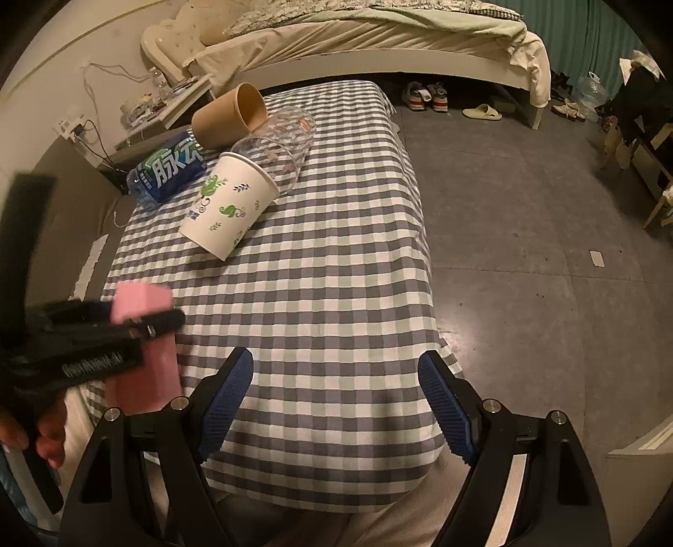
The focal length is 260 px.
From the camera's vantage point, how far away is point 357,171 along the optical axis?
9.90 inches

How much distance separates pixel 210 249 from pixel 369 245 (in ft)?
0.43

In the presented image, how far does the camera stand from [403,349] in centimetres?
16.8

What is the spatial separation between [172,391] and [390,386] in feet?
0.53

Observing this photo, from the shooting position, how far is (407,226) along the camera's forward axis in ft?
0.69

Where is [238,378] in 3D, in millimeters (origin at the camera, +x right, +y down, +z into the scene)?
(-41, 40, 97)

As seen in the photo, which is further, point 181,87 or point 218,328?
point 181,87

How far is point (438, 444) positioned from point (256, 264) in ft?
0.67

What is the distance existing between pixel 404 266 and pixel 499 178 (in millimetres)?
1018

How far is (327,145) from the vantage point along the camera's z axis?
282 millimetres

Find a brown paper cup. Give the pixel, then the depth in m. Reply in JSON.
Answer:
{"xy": [229, 115], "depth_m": 0.263}

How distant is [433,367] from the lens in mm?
97

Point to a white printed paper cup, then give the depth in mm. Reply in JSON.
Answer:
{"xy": [229, 206], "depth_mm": 194}

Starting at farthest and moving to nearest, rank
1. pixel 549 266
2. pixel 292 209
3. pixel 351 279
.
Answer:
pixel 549 266 → pixel 292 209 → pixel 351 279

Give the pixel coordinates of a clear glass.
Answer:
(278, 143)

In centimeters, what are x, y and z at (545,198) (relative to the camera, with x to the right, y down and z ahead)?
(88.6, -35.6, 78.9)

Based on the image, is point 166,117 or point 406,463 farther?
point 166,117

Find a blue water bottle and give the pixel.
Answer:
[167,173]

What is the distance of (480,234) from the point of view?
77.2cm

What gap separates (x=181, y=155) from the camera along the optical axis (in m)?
0.27

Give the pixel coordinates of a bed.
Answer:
[357,37]

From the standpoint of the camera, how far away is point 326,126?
0.30 metres

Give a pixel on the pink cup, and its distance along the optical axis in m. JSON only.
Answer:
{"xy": [143, 378], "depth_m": 0.131}
